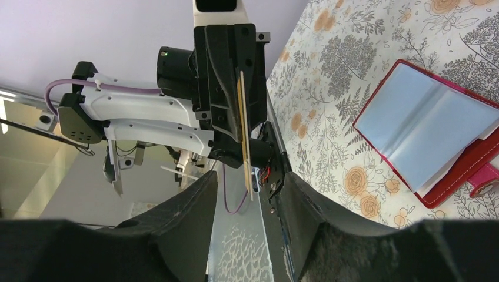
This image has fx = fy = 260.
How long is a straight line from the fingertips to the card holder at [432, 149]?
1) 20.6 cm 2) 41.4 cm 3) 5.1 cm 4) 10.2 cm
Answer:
1
